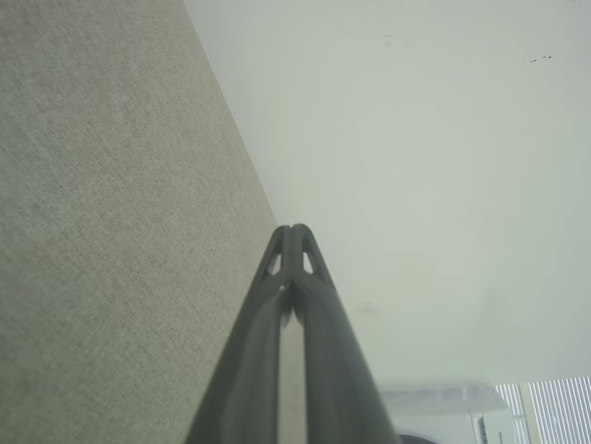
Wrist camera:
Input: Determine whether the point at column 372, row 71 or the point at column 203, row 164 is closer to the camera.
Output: the point at column 203, row 164
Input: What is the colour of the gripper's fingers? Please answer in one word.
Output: Grey
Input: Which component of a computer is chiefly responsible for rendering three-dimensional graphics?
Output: The graphics processing unit
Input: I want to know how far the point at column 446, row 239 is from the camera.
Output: 76.2 cm
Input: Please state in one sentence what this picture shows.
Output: The picture shows a dark gripper pointing forward between a textured, greyish-beige surface and a smooth, pale surface, seen at a tilted angle.
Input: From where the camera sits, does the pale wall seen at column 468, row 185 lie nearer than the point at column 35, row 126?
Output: no
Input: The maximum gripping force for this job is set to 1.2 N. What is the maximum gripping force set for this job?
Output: 1.2 N
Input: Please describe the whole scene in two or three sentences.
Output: A two-fingered gripper extends from the bottom of the view towards the centre. A finely textured, plain surface fills the left side, while a smooth, pale surface with a few small dark marks fills much of the right. In the lower right corner, there are some partly visible white objects and an area of narrow, parallel stripes.
